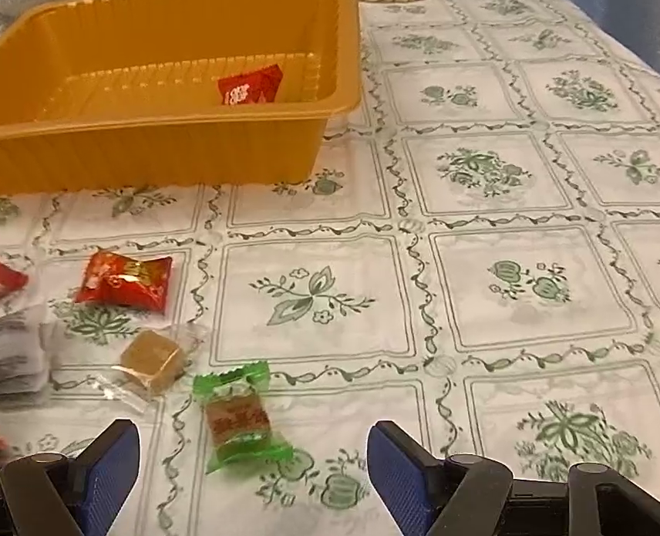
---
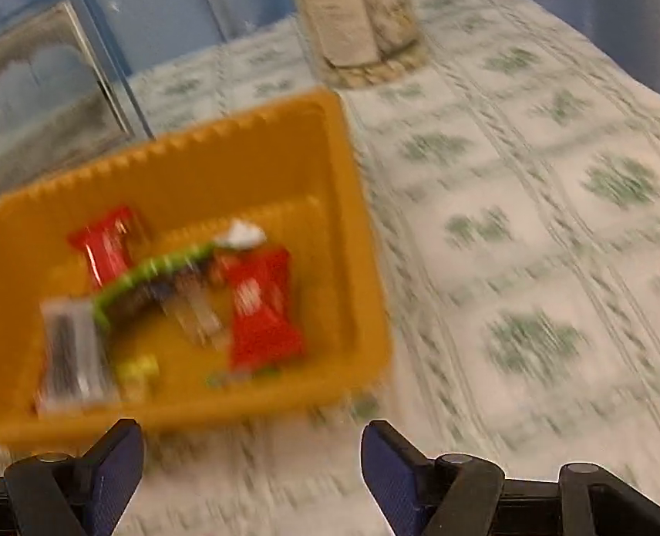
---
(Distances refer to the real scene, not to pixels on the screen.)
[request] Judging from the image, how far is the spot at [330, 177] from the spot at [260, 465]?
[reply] 16.5 centimetres
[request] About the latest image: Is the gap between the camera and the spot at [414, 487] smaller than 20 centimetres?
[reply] yes
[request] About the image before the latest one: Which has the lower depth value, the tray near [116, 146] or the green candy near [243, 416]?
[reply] the green candy
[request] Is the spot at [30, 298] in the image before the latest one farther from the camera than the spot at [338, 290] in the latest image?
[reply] no
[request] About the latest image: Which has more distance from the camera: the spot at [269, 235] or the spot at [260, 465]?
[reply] the spot at [269, 235]
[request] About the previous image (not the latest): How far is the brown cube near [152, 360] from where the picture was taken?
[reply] 21.7 centimetres
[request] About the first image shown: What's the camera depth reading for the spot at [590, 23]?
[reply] 46.3 centimetres
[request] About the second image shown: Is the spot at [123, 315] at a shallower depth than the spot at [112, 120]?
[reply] yes
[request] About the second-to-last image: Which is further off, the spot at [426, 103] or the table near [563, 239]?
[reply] the spot at [426, 103]
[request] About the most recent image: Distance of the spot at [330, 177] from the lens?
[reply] 33.2 centimetres
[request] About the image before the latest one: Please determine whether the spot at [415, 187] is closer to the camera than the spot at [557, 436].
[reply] no
